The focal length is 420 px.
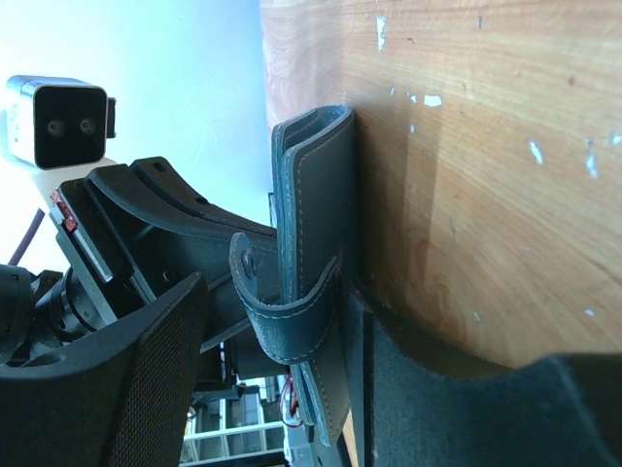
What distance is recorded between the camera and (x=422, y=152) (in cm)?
10.9

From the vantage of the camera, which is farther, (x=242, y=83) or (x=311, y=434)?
(x=242, y=83)

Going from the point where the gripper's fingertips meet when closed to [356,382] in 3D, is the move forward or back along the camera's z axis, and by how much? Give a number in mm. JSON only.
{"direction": "back", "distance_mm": 31}

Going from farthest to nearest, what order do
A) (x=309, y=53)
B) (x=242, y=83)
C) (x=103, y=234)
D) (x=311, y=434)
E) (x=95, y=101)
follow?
(x=242, y=83) > (x=311, y=434) > (x=309, y=53) > (x=95, y=101) > (x=103, y=234)

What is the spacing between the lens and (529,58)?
0.220 feet

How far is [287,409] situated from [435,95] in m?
0.35

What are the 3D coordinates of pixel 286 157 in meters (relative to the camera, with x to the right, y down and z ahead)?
(-0.007, -0.022, 0.120)

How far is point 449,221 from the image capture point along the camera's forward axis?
0.10 meters

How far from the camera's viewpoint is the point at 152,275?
194 millimetres

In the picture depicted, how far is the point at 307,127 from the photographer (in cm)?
14.8

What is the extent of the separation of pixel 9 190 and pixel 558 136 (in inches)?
29.84

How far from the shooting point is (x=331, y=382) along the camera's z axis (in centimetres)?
14.3

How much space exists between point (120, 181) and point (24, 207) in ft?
1.89

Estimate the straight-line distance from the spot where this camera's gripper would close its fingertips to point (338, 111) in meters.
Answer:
0.07

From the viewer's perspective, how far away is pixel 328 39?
0.636 feet

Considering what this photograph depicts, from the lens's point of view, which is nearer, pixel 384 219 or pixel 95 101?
pixel 384 219

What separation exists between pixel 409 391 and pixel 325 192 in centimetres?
7.6

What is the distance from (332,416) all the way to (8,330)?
186mm

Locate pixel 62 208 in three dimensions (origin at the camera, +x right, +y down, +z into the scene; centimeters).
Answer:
(-11.7, -1.2, 19.0)

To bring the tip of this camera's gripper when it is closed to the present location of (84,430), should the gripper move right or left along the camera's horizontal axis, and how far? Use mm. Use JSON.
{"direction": "left", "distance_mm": 20}

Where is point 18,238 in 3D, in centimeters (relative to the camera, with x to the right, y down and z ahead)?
(-48.2, 0.9, 66.0)

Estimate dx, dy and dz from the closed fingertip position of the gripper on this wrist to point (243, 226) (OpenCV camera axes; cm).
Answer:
(-1.9, -2.2, 4.9)

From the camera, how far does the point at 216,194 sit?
687mm

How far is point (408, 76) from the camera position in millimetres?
112

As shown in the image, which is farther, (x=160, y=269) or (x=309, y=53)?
(x=309, y=53)

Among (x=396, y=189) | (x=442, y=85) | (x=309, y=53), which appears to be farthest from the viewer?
(x=309, y=53)

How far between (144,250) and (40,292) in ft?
0.34
